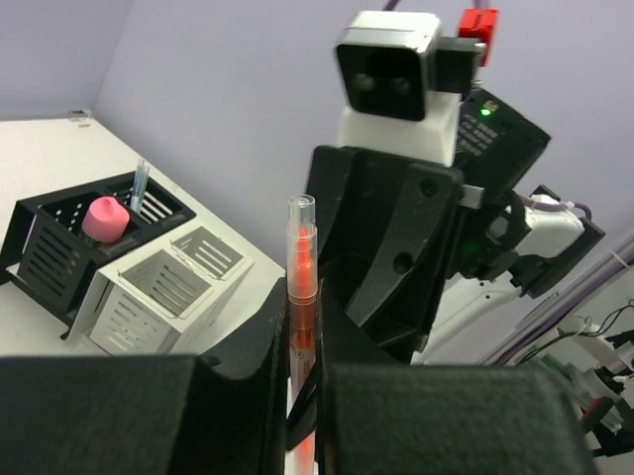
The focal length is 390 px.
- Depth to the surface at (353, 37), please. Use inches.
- It's roughly 6.4 in from the lens.
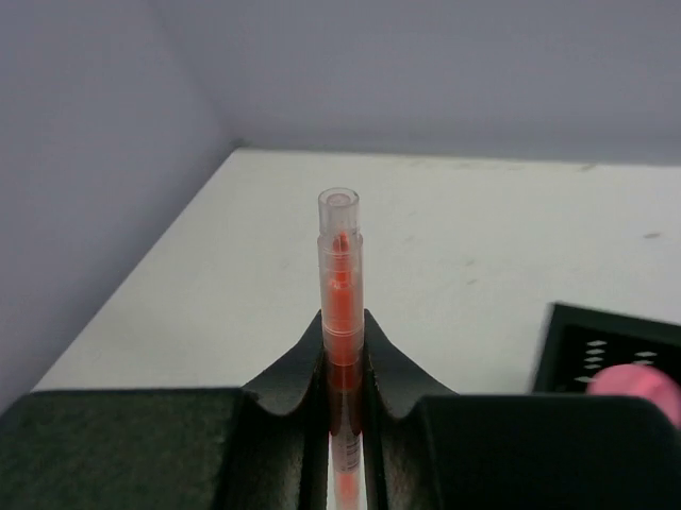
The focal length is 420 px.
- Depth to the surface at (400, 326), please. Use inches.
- It's roughly 18.7 in from the lens.
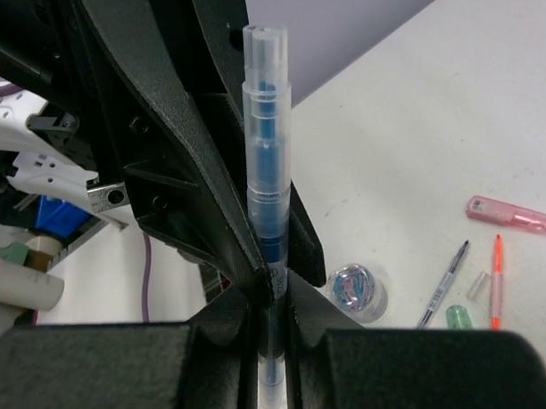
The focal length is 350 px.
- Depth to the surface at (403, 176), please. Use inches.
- It's roughly 19.1 in from the lens.
